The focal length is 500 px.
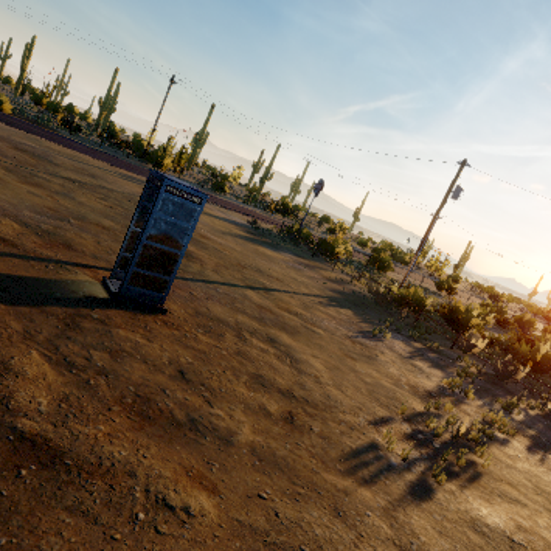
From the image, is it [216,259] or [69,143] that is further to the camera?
[69,143]

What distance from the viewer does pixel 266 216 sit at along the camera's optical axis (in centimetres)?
4759

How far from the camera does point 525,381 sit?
2106cm

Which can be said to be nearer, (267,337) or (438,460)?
(438,460)

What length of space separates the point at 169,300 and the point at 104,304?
229 centimetres

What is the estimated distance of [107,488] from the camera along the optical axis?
4.88 metres

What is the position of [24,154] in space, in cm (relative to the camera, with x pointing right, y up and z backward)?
(-1166, 557, -2307)

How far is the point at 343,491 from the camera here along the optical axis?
6853 mm

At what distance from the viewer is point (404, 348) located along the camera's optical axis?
18021 millimetres

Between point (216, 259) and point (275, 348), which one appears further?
point (216, 259)

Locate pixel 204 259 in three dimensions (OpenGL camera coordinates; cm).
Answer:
(-255, 52, -1767)

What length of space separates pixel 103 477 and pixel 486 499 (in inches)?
270

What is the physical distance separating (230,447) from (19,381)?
2825 millimetres

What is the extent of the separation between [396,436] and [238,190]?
67.9m

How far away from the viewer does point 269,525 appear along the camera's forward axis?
17.9 ft

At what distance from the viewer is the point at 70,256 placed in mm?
11723

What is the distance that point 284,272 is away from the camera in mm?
22335

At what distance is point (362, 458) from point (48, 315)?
5.69m

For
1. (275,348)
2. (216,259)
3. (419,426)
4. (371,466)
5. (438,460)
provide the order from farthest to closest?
(216,259) > (275,348) > (419,426) > (438,460) > (371,466)

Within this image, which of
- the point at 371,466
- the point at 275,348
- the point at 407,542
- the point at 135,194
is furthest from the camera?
the point at 135,194

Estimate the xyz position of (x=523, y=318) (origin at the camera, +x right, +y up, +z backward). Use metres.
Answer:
(24.03, -4.29, -48.29)

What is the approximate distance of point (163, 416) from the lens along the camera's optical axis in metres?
6.71

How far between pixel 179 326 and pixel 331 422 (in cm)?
371
